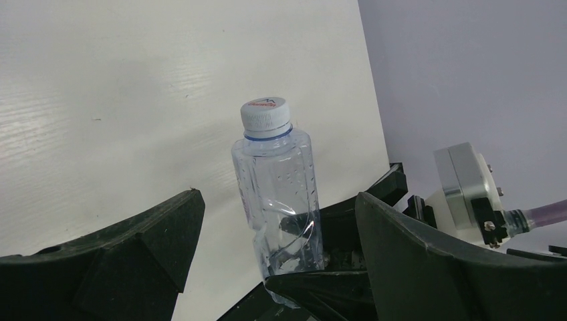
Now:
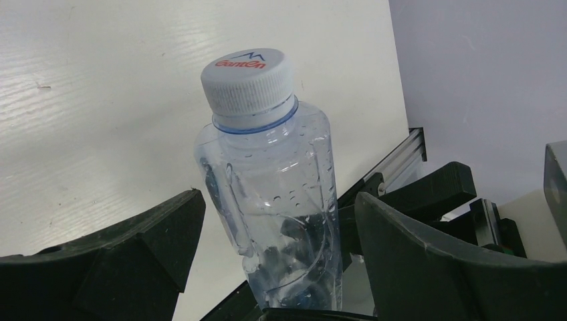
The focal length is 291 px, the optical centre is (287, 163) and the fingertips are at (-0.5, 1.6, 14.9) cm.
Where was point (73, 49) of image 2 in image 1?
[120, 91]
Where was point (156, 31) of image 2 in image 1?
[182, 78]
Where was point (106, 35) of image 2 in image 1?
[145, 80]
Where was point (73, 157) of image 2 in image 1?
[112, 176]
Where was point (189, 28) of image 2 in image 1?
[208, 76]
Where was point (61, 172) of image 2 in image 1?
[102, 188]
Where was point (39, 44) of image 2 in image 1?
[93, 87]
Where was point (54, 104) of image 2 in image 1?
[103, 132]
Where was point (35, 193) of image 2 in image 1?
[79, 205]
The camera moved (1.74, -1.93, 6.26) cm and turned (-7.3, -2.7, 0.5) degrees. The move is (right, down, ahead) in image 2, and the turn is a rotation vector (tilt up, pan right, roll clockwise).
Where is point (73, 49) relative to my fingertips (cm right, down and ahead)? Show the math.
Match in image 1: (120, 91)
Lens distortion: small
With the camera's turn undone = (120, 91) rotated by (7.3, 2.7, -0.5) degrees = (131, 54)
Parallax in x = 131 - 73 = 58 px
Pixels from centre = 131 - 287 = -156 px
Depth = (focal length * move right - pixels from centre * move ahead) / parallax = (291 * 1.74 - (-156) * 6.26) / 58 = (506.34 - (-976.56)) / 58 = 1482.9 / 58 = 25.6 cm
Right of the camera ~ -19.2 cm
Down from the camera ~ -10.1 cm
Offset = (right, down, depth) - fingertips = (-19.2, -10.1, 25.6) - (-0.5, 1.6, 14.9) = (-18.7, -11.7, 10.7) cm
Between the fingers? no
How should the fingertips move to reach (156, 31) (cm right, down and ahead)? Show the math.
Match in image 1: (182, 78)
Lens distortion: small
With the camera's turn undone = (182, 78) rotated by (7.3, 2.7, -0.5) degrees = (192, 39)
Parallax in x = 192 - 156 = 36 px
Pixels from centre = 192 - 287 = -95 px
Depth = (focal length * move right - pixels from centre * move ahead) / parallax = (291 * 1.74 - (-95) * 6.26) / 36 = (506.34 - (-594.7)) / 36 = 1101.04 / 36 = 30.6 cm
Right of the camera ~ -14.0 cm
Down from the camera ~ -14.1 cm
Offset = (right, down, depth) - fingertips = (-14.0, -14.1, 30.6) - (-0.5, 1.6, 14.9) = (-13.5, -15.7, 15.7) cm
Between the fingers? no
